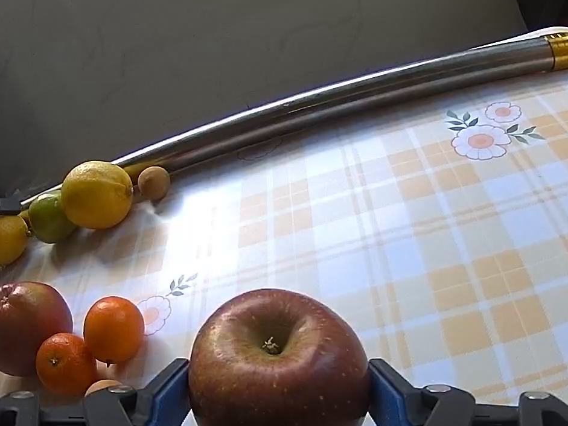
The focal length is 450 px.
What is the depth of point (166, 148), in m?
0.361
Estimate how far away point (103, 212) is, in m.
0.333
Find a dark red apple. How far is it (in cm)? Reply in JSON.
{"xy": [277, 369], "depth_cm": 11.5}
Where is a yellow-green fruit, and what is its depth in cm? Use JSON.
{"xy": [96, 189], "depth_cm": 32.4}
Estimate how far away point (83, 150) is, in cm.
148.6
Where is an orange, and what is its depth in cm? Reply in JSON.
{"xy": [113, 331], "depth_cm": 23.9}
